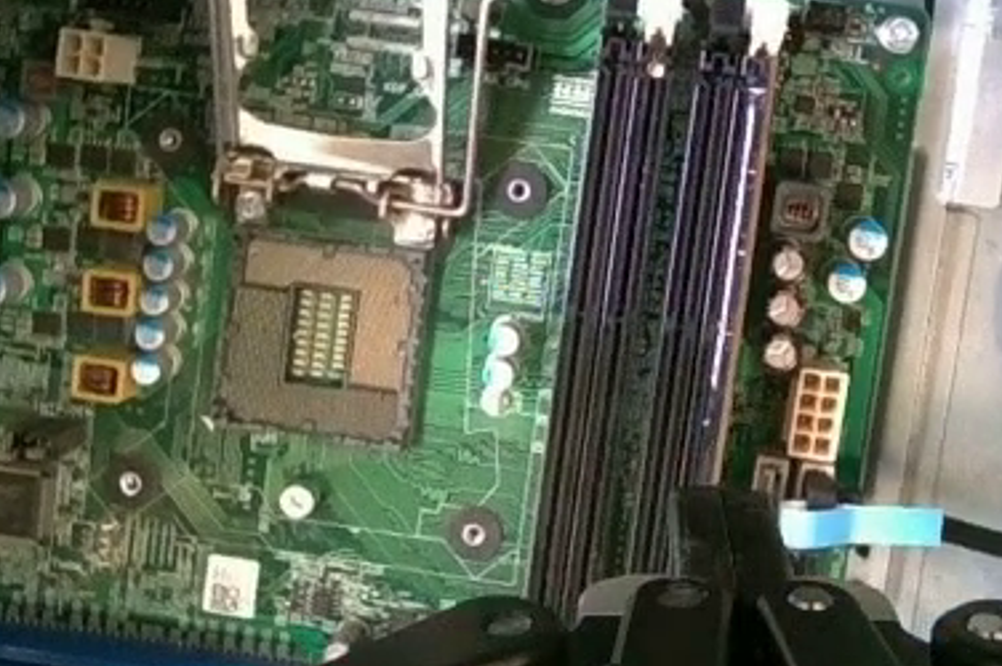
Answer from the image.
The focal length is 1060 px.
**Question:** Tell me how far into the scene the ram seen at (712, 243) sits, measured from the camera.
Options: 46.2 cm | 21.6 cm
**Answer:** 21.6 cm

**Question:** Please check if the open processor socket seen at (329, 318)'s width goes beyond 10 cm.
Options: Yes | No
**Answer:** No

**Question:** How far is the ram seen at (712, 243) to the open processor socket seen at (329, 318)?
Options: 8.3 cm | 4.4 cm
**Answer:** 8.3 cm

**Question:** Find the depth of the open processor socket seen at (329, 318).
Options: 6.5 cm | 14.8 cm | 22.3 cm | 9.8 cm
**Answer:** 22.3 cm

